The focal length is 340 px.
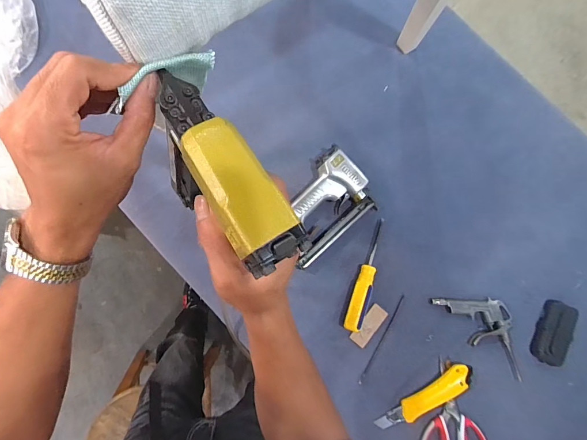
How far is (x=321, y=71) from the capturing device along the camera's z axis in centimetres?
67.4

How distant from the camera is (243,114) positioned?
636 millimetres

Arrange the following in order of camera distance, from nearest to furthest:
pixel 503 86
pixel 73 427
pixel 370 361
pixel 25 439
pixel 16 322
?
pixel 16 322
pixel 25 439
pixel 370 361
pixel 503 86
pixel 73 427

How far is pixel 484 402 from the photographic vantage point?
596 mm

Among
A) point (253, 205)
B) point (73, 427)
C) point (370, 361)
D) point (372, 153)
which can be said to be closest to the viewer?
point (253, 205)

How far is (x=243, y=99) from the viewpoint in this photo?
63.7 centimetres

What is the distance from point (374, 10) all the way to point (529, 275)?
0.59 meters

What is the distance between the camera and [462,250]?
0.65m

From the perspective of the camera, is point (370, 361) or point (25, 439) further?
point (370, 361)

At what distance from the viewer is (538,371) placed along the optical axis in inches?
24.41

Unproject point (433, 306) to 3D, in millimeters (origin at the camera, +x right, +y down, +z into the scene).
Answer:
(242, 152, 620)

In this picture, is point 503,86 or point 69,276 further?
point 503,86

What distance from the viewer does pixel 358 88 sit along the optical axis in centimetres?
67.9

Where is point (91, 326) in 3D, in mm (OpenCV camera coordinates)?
(-762, 399, 1214)

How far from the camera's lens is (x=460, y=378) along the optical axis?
1.928 feet

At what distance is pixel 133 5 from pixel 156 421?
647 mm

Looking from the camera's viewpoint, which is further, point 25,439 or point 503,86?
point 503,86

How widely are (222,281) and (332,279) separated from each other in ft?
1.27

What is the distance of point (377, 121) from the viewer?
0.68m

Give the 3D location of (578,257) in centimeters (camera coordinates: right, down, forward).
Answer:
(51.2, 6.7, 66.6)

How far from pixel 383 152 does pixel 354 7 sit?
31.2 centimetres

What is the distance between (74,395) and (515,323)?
136.6 cm

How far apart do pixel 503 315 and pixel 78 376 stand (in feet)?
4.37
